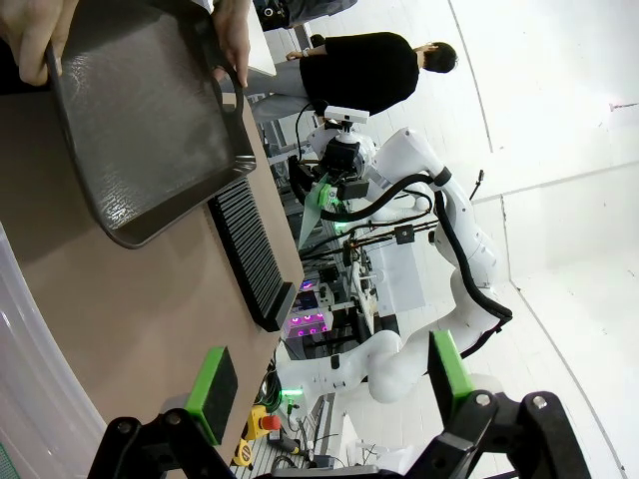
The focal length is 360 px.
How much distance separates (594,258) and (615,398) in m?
2.46

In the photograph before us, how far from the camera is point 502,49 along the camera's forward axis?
3284 mm

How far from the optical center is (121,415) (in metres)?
0.33

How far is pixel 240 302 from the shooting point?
2.284ft

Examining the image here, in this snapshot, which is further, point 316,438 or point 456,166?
point 456,166

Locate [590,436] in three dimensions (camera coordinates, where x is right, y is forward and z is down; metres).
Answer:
(2.126, 1.964, 1.503)

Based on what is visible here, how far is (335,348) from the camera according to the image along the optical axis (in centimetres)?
345.5

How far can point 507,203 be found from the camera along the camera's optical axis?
3.94 meters

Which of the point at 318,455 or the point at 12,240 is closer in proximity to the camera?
the point at 12,240

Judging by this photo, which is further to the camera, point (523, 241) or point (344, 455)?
point (523, 241)

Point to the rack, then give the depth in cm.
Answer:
(251, 250), 75.8 cm

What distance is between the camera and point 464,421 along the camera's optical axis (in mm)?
83

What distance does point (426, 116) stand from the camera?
3726mm

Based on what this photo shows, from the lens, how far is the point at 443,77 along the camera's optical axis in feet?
11.60

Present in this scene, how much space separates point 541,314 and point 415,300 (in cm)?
200.1

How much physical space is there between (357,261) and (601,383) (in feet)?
8.19

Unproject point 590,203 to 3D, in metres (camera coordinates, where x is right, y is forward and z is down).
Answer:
(3.518, 3.749, -0.541)

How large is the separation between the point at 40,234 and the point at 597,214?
529.1 cm
